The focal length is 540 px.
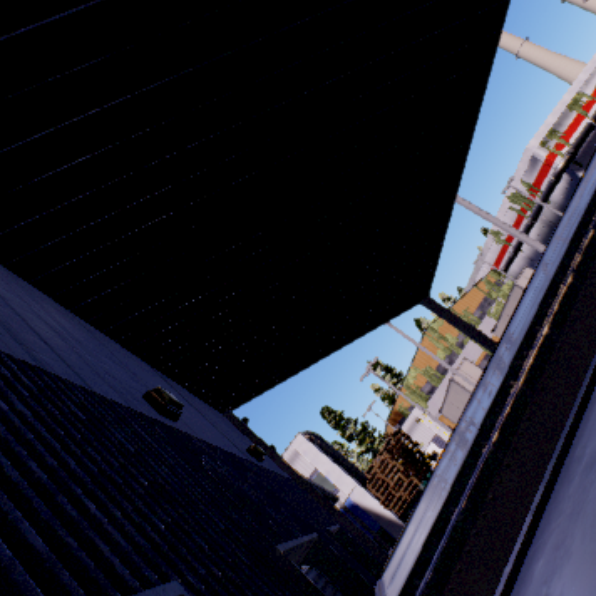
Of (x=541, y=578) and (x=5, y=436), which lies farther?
(x=5, y=436)

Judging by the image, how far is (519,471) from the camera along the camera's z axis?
3847 mm

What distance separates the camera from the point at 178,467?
387 centimetres

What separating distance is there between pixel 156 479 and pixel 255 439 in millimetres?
11589

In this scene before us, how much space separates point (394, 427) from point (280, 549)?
208ft

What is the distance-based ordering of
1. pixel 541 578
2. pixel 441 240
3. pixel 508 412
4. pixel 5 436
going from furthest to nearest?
pixel 441 240
pixel 508 412
pixel 5 436
pixel 541 578

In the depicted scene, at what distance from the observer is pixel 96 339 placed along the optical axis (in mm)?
6856

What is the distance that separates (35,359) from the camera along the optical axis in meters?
3.33

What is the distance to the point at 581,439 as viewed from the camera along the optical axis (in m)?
1.60

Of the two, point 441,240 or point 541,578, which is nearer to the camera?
point 541,578

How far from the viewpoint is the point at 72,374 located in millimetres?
3804

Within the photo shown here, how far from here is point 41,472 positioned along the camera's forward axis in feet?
6.36

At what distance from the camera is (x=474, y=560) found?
12.2ft

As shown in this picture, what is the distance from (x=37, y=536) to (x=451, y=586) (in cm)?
294

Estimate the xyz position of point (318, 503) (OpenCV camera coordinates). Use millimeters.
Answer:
(563, 4704, 13761)

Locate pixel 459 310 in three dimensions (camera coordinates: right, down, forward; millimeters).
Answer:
(21193, 1158, 69771)

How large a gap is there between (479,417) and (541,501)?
3066 millimetres

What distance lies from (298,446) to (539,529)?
38006 millimetres

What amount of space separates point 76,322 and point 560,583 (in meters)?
6.34

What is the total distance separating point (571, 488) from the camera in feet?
4.88

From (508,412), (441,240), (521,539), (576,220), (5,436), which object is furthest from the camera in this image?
(441,240)

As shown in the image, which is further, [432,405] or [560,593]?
[432,405]

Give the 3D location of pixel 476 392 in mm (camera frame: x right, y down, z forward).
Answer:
(2083, 1038, 6358)
